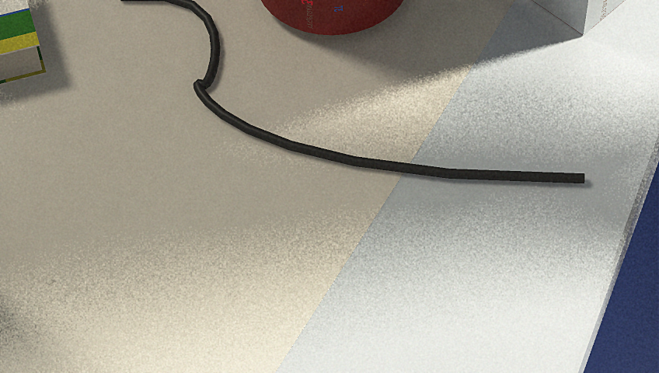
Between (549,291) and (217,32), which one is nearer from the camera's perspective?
(549,291)

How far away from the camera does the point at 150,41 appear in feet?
2.65

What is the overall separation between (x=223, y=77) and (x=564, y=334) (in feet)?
0.66

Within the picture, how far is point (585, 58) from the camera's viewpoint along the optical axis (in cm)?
79.5

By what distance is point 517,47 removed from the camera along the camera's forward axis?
80.0 cm

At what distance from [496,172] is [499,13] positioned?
0.10 metres

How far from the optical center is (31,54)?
2.580 feet

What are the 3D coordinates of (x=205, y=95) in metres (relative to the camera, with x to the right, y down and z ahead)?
(-0.056, -0.041, 0.781)

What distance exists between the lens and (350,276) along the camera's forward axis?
72.8 cm

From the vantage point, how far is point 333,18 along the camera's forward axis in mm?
789

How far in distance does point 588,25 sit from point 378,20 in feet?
0.32

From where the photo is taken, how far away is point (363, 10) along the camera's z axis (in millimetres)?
789

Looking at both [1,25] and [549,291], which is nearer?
[549,291]

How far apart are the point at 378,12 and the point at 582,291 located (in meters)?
0.17

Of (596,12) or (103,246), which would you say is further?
(596,12)

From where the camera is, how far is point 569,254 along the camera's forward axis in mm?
732

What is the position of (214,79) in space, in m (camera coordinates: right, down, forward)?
(-0.053, -0.049, 0.790)

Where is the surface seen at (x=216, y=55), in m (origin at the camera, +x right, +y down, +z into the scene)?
(-0.052, -0.060, 0.795)

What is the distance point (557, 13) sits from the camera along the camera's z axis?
806 mm

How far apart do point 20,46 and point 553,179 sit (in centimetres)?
24.6

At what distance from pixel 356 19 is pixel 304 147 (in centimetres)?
7.0
